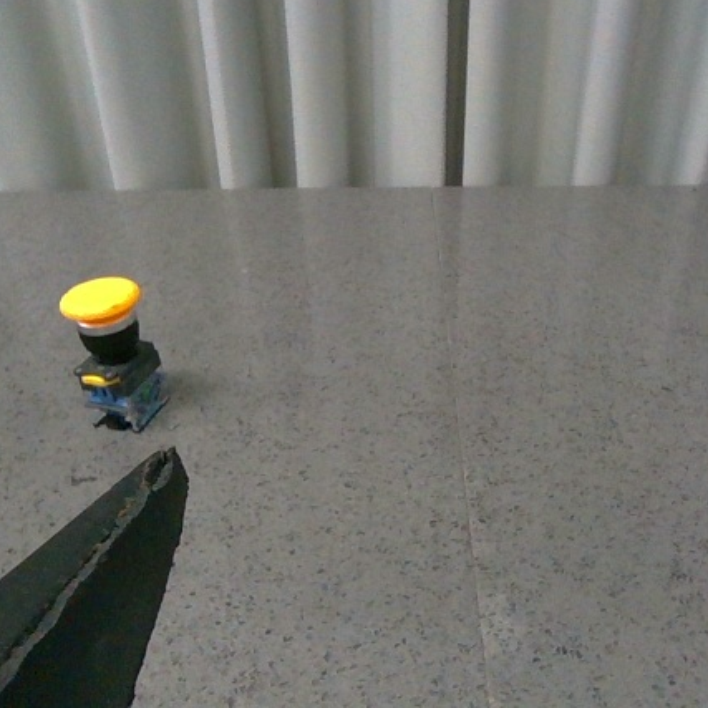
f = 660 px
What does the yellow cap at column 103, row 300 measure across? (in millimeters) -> 38 mm
